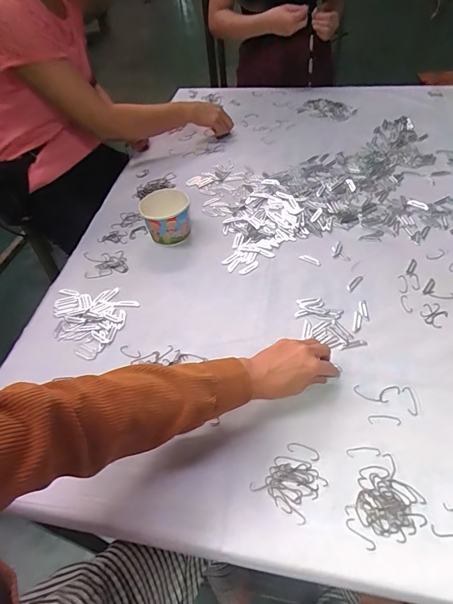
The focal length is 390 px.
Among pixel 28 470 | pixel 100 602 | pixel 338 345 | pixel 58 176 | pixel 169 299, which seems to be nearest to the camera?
pixel 28 470

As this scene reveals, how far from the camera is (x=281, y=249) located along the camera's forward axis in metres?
0.732

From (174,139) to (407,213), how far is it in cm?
59.9

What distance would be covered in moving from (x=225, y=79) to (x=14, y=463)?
1.771 m

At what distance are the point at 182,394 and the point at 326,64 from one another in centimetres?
116.3

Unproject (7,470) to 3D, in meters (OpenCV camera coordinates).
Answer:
(-0.169, 0.130, 0.301)

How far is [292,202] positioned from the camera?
2.661 ft

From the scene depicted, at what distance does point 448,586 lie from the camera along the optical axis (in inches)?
15.19

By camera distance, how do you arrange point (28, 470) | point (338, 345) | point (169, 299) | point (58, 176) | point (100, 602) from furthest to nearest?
1. point (58, 176)
2. point (169, 299)
3. point (338, 345)
4. point (100, 602)
5. point (28, 470)

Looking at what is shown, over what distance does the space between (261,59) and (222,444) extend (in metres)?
1.196

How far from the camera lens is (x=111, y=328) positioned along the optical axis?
635 mm

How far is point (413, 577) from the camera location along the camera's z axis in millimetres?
393

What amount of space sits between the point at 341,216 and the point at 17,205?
821 millimetres

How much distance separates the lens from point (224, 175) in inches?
35.67

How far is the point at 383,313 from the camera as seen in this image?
614 mm

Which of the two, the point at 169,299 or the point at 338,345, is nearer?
the point at 338,345

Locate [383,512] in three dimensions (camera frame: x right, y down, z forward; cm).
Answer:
(17.4, 23.4, 43.4)

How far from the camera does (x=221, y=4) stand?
117.1 cm

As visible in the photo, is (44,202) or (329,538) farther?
(44,202)

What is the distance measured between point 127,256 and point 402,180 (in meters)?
0.601

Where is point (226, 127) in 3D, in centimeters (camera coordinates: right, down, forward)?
(-0.1, -45.9, 102.9)

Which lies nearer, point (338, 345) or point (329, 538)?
point (329, 538)

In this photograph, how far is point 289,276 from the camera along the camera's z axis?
2.224 ft
